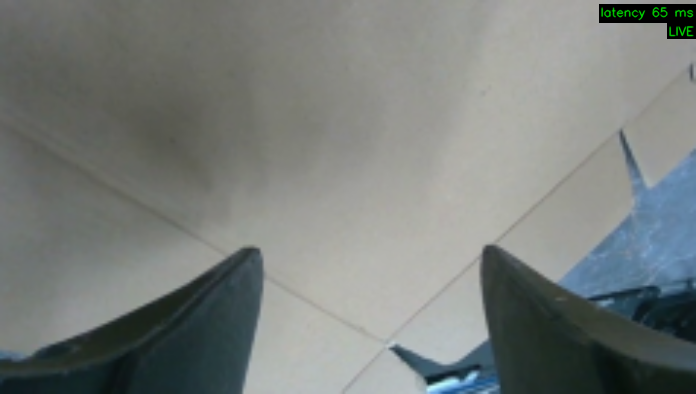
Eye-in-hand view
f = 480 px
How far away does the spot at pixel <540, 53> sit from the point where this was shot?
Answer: around 8 inches
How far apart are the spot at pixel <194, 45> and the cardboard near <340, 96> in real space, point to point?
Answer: around 2 inches
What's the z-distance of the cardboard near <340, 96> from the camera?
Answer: around 7 inches
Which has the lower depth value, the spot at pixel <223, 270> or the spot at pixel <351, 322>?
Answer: the spot at pixel <223, 270>
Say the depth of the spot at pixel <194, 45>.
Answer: around 6 inches
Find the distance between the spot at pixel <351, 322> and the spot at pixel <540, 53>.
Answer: around 6 inches
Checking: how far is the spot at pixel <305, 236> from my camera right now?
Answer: around 8 inches
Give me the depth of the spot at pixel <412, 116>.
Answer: around 8 inches
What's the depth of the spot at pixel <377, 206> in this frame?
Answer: around 8 inches
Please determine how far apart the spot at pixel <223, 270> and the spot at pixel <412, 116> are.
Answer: around 4 inches
